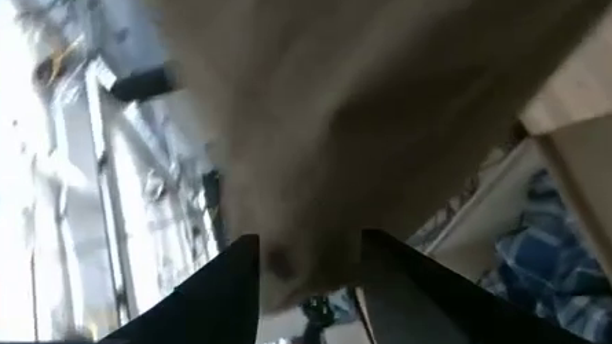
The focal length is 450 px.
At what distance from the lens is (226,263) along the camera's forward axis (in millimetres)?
81

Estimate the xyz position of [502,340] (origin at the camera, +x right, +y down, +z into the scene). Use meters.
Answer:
(0.026, 0.022, 0.060)

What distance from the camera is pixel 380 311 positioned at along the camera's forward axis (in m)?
0.10

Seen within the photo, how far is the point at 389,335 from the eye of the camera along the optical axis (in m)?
0.09

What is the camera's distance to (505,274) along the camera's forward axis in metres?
0.33

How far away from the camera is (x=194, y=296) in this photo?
68mm

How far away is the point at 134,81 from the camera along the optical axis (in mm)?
1823

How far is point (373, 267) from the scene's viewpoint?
0.10 metres

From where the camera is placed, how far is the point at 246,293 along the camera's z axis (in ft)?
0.24

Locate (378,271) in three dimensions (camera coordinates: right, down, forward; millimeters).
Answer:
(15, 21, 96)

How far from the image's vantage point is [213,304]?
2.58 inches
